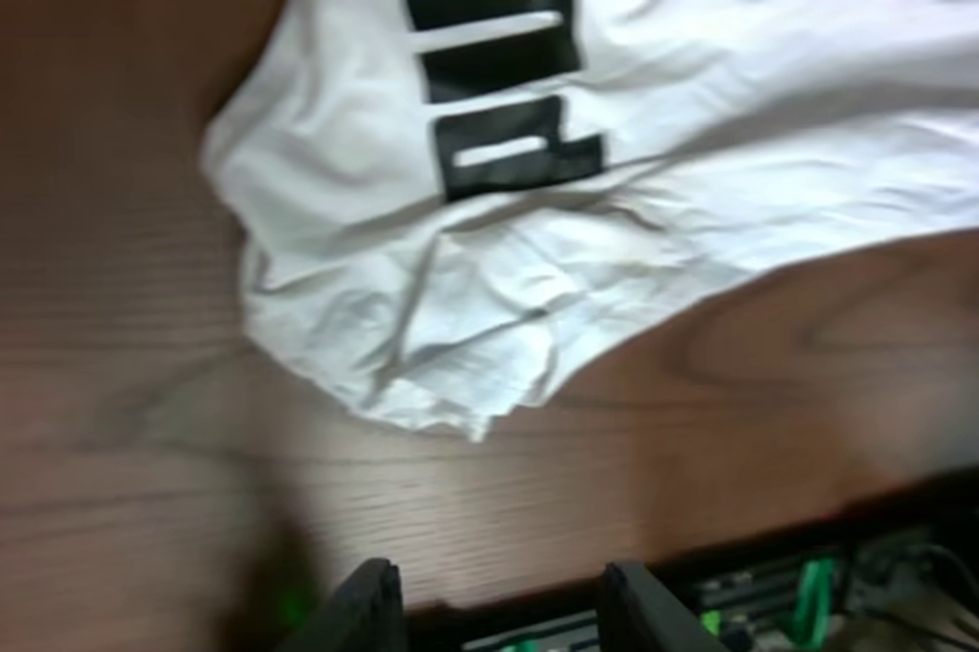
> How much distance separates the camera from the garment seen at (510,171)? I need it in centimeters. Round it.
about 32 cm
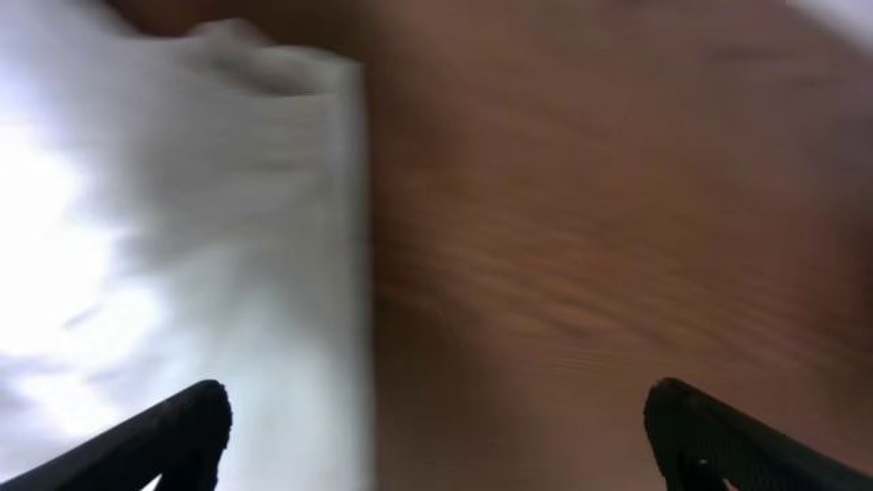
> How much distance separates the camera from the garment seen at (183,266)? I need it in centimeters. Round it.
about 19 cm
